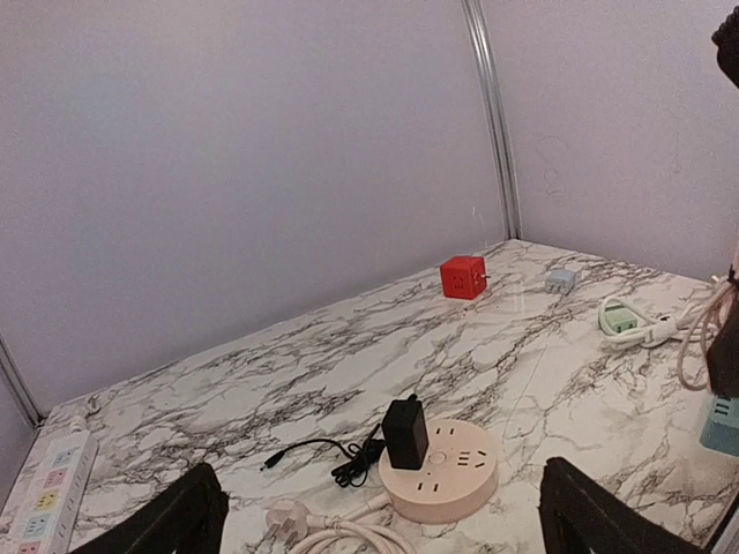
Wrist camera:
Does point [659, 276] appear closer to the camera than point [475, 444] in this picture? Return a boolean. False
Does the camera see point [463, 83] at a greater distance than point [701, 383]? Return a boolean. True
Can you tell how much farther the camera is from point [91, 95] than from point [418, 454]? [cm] Just about 22.4 cm.
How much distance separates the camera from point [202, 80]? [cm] It's about 60.0 cm away.
